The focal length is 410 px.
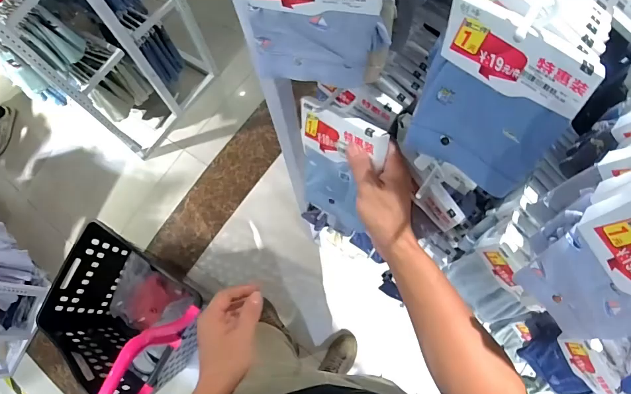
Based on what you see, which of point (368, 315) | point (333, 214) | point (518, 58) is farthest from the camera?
point (368, 315)

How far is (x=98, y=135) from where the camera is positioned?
1.879 meters

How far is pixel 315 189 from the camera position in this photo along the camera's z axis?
23.00 inches

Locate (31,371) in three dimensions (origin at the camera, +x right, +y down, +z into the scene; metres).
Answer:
(-1.428, 0.805, 1.530)

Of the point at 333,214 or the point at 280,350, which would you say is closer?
the point at 333,214

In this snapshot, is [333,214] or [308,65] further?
[333,214]

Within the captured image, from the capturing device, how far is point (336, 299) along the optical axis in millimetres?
1521

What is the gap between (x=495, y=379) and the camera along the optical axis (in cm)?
35.4

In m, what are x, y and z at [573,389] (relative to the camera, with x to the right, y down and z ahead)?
(0.426, 0.269, 0.498)

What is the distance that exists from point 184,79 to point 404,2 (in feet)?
5.219

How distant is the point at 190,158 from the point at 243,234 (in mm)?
453

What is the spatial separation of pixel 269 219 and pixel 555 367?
1.243m

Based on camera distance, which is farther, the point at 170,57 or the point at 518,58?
the point at 170,57

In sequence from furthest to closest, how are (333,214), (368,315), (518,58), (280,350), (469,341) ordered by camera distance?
(368,315) > (280,350) > (333,214) > (469,341) > (518,58)

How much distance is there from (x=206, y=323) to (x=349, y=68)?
0.318 metres

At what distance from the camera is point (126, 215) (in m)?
1.655

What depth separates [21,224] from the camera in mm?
1617

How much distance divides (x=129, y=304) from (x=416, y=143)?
51.26 inches

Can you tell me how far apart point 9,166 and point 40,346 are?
1049 millimetres

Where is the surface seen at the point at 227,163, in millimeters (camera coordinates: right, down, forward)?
(-370, -148, 1708)

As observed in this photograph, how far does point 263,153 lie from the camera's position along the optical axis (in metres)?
1.695

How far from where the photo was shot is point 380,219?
0.435 m

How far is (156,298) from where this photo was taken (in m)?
1.369
